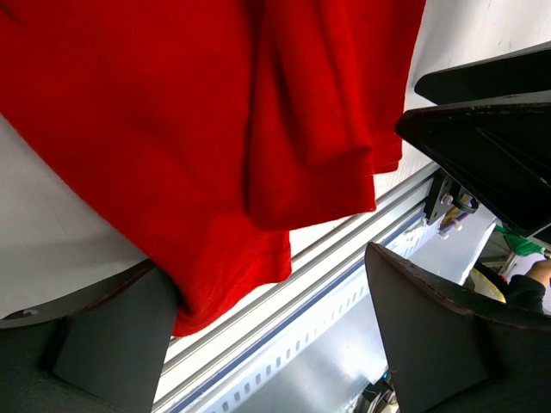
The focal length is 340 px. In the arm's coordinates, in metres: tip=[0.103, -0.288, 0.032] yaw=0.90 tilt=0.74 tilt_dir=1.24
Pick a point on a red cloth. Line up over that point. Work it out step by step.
Red cloth: at (216, 129)
Spot straight below the gripper: (246, 228)
Offset right in the image ~ -0.006 m
Offset up in the image ~ 0.050 m
Image right, in the arm's axes = (cos(yaw), sin(yaw)) = (cos(0.90), sin(0.90)) = (0.622, 0.783)
Image up, in the arm's axes = (-sin(yaw), cos(yaw)) = (-0.783, 0.622)
Move = offset right * image right + offset up * image up = -0.006 * (0.622, 0.783) + 0.050 * (-0.783, 0.622) = (-0.043, 0.026) m
Target = tip + move = (0.103, -0.288) + (-0.043, 0.026) = (0.060, -0.262) m
Distance to move = sqrt((-0.043)**2 + 0.026**2) = 0.050 m
Lined up to begin with (within 0.02 m)? 0.050 >= 0.02, so no
